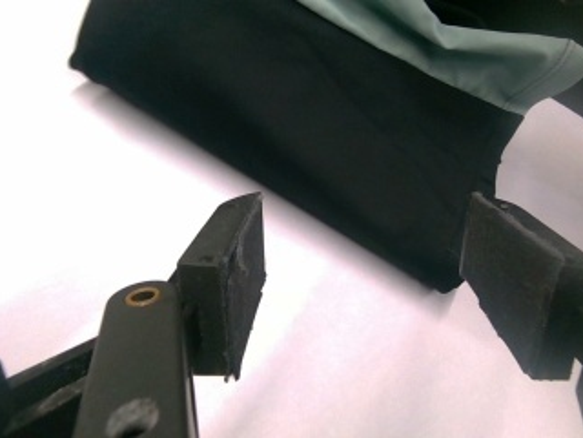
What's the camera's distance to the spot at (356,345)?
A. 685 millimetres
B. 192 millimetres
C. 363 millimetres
B

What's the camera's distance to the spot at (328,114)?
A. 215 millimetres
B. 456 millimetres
A

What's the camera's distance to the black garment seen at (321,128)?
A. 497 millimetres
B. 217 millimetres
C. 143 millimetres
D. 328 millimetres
B

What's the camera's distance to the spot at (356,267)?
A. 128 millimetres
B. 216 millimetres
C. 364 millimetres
B

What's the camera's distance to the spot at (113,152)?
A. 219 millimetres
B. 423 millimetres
A

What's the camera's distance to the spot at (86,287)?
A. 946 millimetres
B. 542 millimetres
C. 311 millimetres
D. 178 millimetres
D

